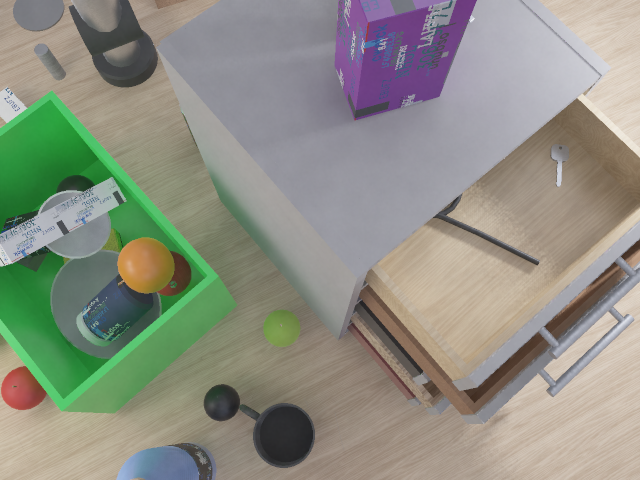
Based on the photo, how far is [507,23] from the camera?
666 mm

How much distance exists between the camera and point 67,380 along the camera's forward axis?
0.878 meters

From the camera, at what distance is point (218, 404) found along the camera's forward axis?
0.957 metres

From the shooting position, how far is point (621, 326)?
718 millimetres

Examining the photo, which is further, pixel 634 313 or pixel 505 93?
pixel 634 313

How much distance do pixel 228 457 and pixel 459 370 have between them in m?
0.526

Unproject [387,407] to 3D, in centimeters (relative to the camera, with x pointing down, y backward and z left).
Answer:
(27.1, -101.3, -10.9)

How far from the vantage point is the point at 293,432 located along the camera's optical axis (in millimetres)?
997

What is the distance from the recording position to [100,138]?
114.0cm

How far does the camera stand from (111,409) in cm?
97.2

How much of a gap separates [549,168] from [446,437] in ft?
1.616

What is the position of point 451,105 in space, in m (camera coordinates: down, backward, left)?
(-0.137, -0.639, -0.134)

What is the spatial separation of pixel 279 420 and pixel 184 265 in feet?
0.959

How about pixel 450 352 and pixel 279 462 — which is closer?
pixel 450 352

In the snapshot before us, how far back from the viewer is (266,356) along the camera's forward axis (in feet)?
3.392

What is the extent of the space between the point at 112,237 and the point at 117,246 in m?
0.018

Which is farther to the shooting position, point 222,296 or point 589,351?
point 222,296
